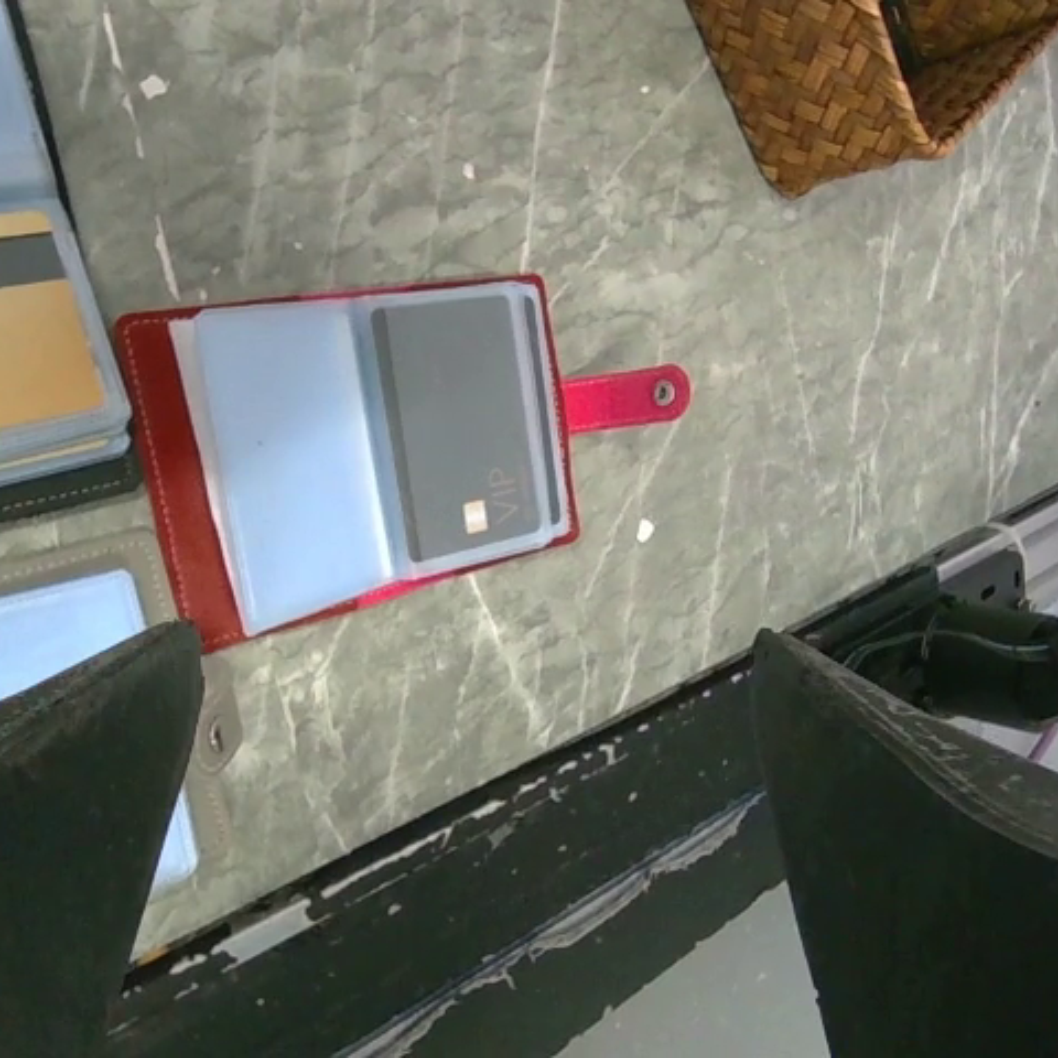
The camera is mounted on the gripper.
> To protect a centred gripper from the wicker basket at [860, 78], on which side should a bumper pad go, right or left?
right
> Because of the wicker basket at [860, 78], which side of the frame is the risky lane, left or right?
right
